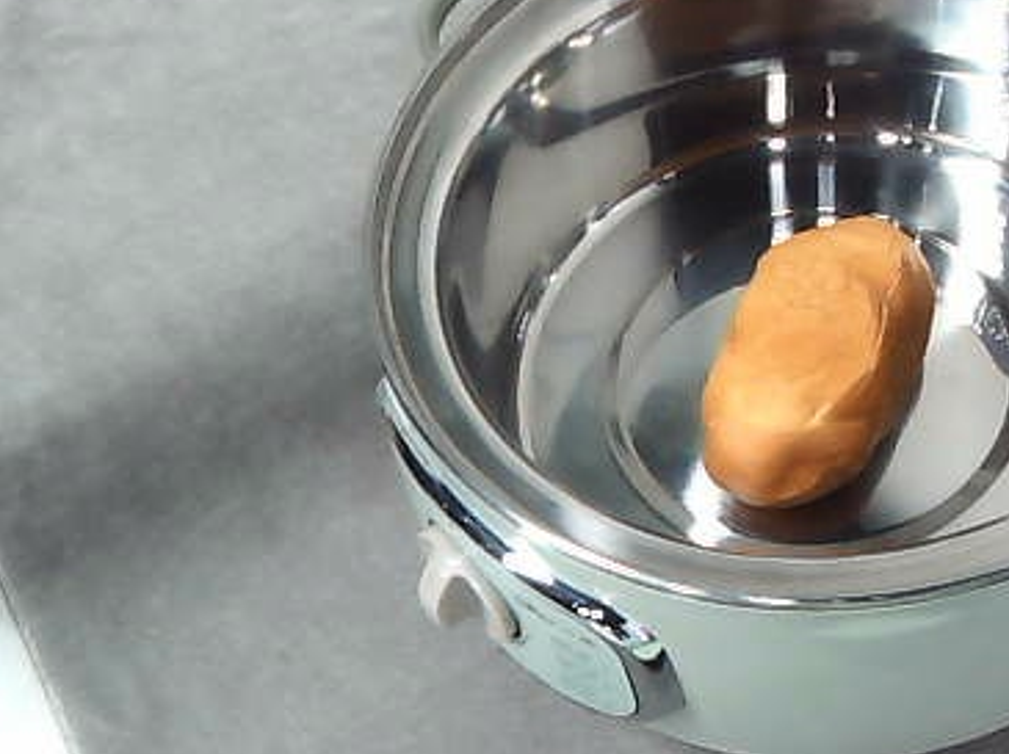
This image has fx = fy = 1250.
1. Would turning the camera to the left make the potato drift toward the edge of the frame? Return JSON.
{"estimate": "yes"}
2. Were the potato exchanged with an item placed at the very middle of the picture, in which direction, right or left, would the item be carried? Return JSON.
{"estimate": "right"}
